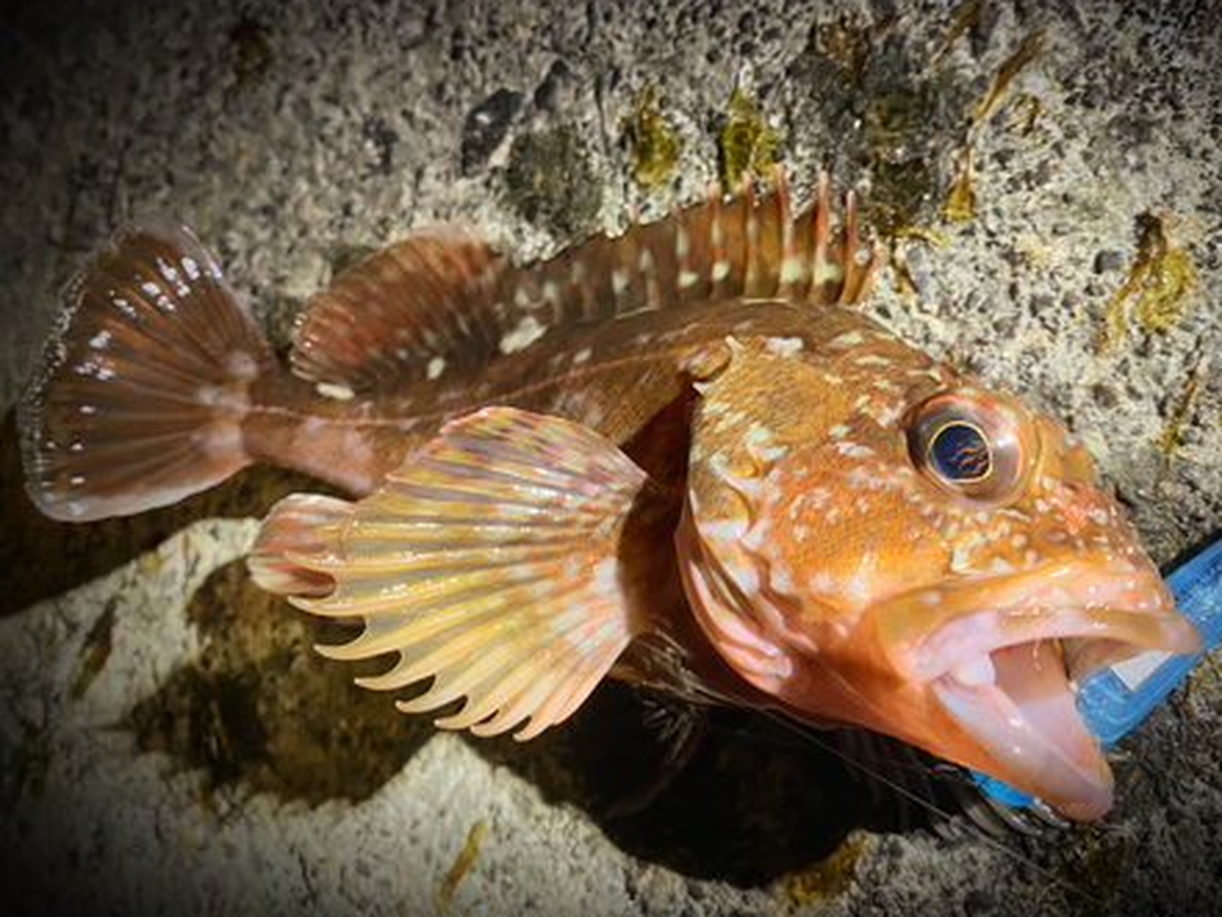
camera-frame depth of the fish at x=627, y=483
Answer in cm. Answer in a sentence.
Looking through the camera, the fish at x=627, y=483 is about 16.3 cm away.
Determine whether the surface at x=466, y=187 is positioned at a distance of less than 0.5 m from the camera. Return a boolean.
true
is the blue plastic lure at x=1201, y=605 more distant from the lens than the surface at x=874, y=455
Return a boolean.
true
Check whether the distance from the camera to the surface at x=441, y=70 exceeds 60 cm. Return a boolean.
false
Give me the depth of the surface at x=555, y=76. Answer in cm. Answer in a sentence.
In camera coordinates, the surface at x=555, y=76 has a depth of 24.9 cm.
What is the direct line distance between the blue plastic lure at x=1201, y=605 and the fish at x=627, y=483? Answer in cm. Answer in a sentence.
The direct distance between the blue plastic lure at x=1201, y=605 and the fish at x=627, y=483 works out to 10.5 cm.
